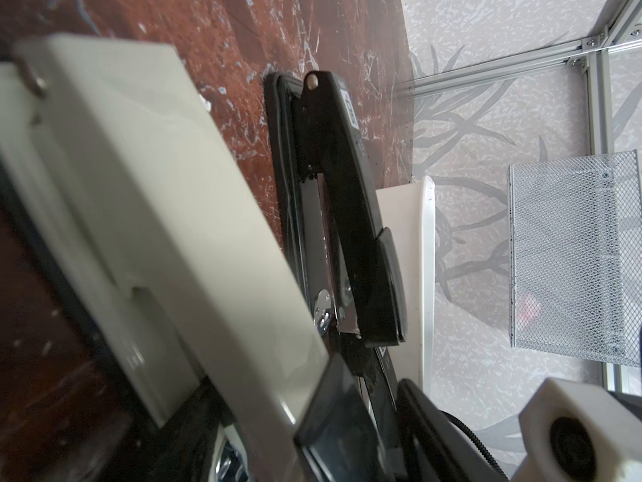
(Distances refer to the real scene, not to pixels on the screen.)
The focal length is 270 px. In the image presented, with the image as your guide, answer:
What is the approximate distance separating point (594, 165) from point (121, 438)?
2.531ft

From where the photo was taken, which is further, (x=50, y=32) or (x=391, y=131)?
(x=391, y=131)

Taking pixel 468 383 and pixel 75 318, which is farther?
pixel 468 383

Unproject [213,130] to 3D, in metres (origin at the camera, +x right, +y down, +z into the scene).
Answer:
(-0.031, -0.029, 0.075)

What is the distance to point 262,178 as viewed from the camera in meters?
0.138

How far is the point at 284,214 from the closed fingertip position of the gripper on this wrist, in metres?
0.087

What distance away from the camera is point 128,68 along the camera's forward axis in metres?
0.057

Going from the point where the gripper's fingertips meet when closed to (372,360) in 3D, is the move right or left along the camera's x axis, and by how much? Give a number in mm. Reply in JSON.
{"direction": "right", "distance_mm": 46}

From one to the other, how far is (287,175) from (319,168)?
0.058ft

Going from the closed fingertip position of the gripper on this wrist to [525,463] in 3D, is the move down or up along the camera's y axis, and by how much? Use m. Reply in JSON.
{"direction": "down", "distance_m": 0.038}

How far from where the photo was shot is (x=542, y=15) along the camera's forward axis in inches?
22.61

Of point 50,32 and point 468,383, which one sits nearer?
point 50,32

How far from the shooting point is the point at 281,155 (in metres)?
0.144

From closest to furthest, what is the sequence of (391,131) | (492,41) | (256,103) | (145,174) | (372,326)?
(145,174) → (256,103) → (372,326) → (391,131) → (492,41)

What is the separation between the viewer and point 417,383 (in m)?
0.239

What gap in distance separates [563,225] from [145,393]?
77.7 cm

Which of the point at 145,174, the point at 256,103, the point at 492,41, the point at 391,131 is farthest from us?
the point at 492,41

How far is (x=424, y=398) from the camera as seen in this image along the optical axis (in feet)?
0.267

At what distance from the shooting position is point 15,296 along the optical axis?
0.185 feet

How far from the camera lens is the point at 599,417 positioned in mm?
94

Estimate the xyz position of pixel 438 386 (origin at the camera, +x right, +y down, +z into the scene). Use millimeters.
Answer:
(284, 330, 677)

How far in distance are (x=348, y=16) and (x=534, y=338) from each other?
0.607 meters

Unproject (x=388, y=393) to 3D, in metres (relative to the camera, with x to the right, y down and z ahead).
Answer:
(0.054, 0.115, 0.223)

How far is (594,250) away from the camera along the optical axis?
574 millimetres

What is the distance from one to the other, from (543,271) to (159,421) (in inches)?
29.54

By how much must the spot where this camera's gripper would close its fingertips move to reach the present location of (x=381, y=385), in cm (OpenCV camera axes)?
(5.4, 5.8, 12.8)

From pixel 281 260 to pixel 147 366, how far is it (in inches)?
2.05
